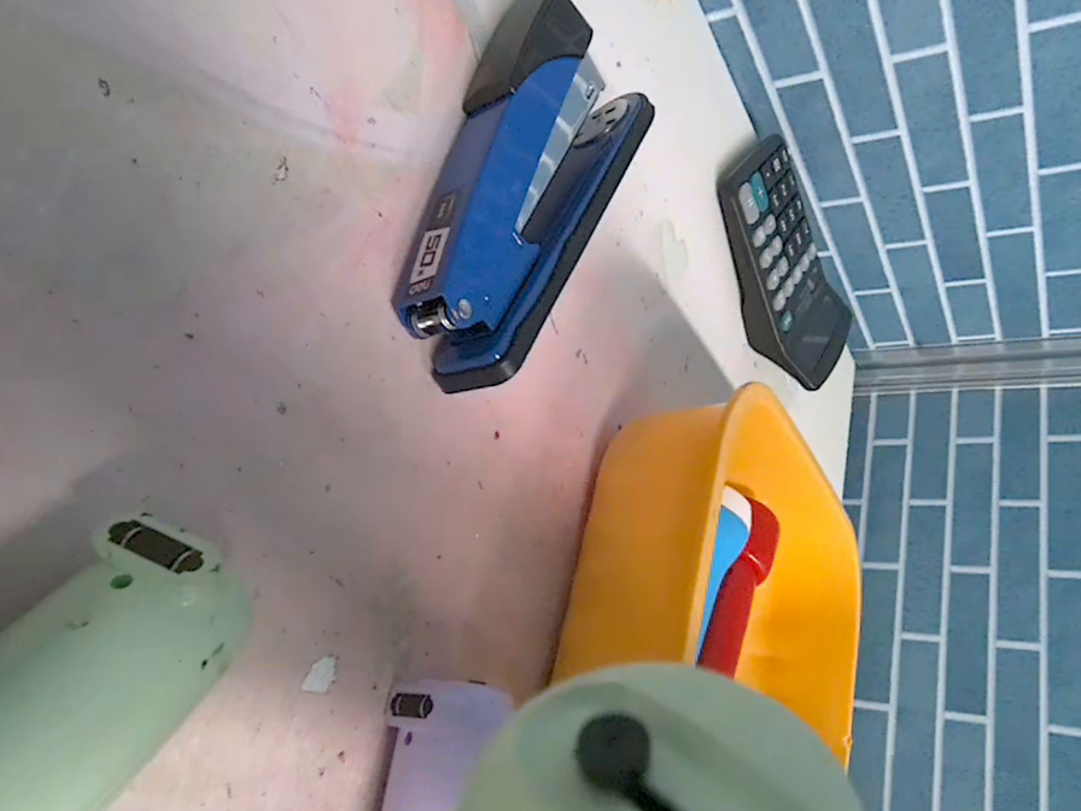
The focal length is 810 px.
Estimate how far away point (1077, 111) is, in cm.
52.4
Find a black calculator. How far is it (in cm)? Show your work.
Position in the image: (793, 311)
Opposite edges: (736, 161), (822, 384)
Apparent size = sqrt((822 - 736)^2 + (384 - 161)^2) = 239 px
Physical size ≈ 14.8 cm
Depth = focal length * physical size / apparent size = 810 * 14.8 / 239 = 50.2 cm
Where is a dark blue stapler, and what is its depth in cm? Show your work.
Position in the image: (544, 145)
Opposite edges: (446, 160), (590, 236)
Apparent size = sqrt((590 - 446)^2 + (236 - 160)^2) = 163 px
Physical size ≈ 5.4 cm
Depth = focal length * physical size / apparent size = 810 * 5.4 / 163 = 26.8 cm
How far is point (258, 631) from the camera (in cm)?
21.9
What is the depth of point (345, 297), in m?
0.247
